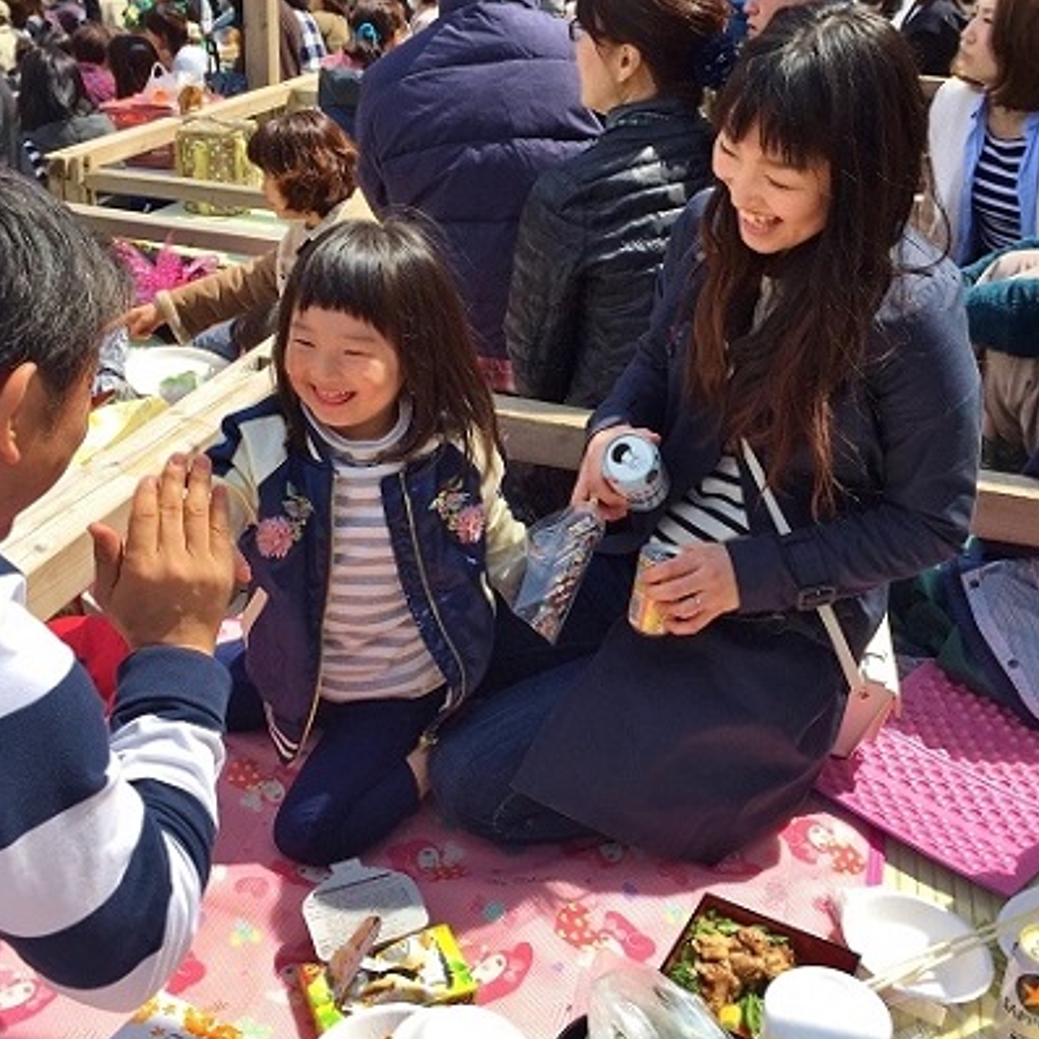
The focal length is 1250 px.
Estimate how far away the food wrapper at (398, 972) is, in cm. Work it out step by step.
Endpoints: (306, 1006), (466, 959)
Actual size ≈ 25.1 cm
Size in pixels = sqrt((466 - 306)^2 + (1006 - 959)^2) = 167 px
Depth = focal length * actual size / size in pixels = 1250 * 25.1 / 167 = 187.9 cm
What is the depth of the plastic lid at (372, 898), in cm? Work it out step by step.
Endpoints: (304, 922), (417, 886)
Actual size ≈ 19.2 cm
Size in pixels = sqrt((417 - 304)^2 + (922 - 886)^2) = 119 px
Depth = focal length * actual size / size in pixels = 1250 * 19.2 / 119 = 201.7 cm
